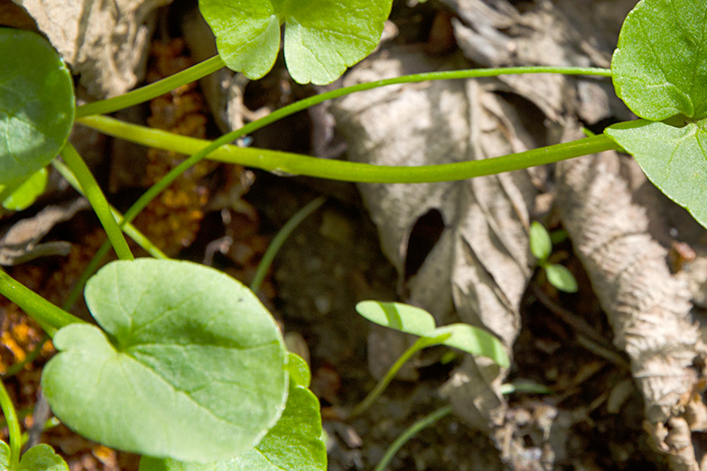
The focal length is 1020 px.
Prompt: Is the plant stem seen at (x=348, y=169) farther from the camera than the dry brown leaf seen at (x=466, y=208), or is it the other way around?
Response: the dry brown leaf

Prompt: How long is the plant stem seen at (x=348, y=169) in actual size?
Response: 67 mm

Prompt: would the dry brown leaf seen at (x=466, y=208) be more than 40 mm across
Return a boolean.
Response: false

